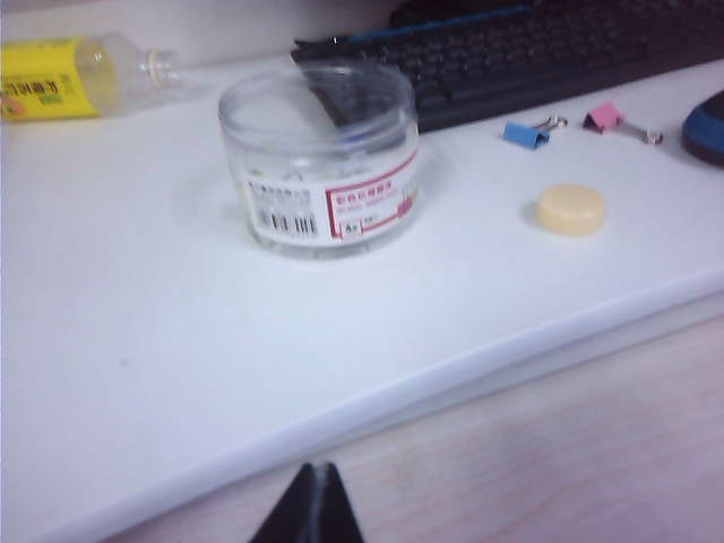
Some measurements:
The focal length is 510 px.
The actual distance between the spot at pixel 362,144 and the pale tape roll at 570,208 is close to 112 mm.
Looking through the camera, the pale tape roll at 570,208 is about 261 mm away.
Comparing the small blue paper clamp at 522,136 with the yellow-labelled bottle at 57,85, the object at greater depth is the yellow-labelled bottle.
